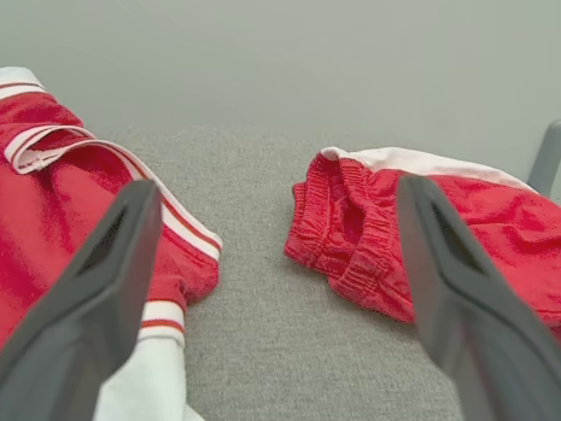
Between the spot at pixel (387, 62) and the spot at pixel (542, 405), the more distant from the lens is the spot at pixel (387, 62).
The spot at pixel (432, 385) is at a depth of 0.293 metres.
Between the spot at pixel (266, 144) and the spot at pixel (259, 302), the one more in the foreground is the spot at pixel (259, 302).
